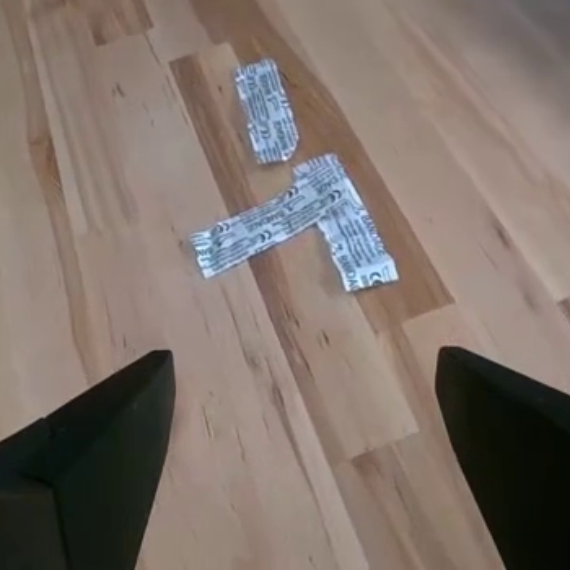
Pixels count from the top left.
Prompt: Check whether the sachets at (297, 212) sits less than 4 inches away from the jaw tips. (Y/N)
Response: N

